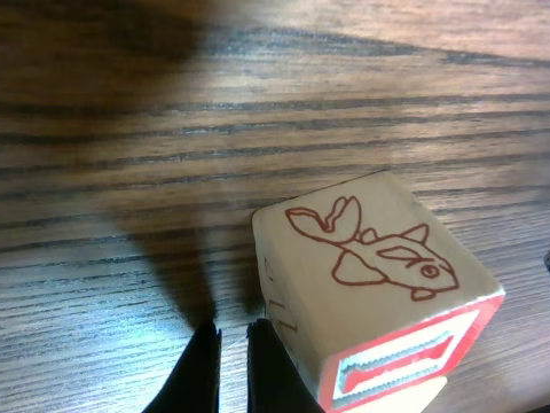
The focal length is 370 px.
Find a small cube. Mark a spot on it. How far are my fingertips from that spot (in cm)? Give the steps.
Where the fingertips would meet: pixel (224, 339), depth ≈ 9.5 cm
Small cube: pixel (383, 297), depth ≈ 5.6 cm
Forward = object depth - fingertip depth = 5.6 - 9.5 = -3.9 cm
Right of the fingertips ≈ 2.4 cm
Down from the fingertips ≈ -2.0 cm
Distance = sqrt(forward^2 + right^2 + down^2) = sqrt((-3.9)^2 + 2.4^2 + (-2.0)^2) = 5.0 cm
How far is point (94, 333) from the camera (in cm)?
8.3
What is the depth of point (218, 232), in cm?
7.3
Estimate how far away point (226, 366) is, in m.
0.11
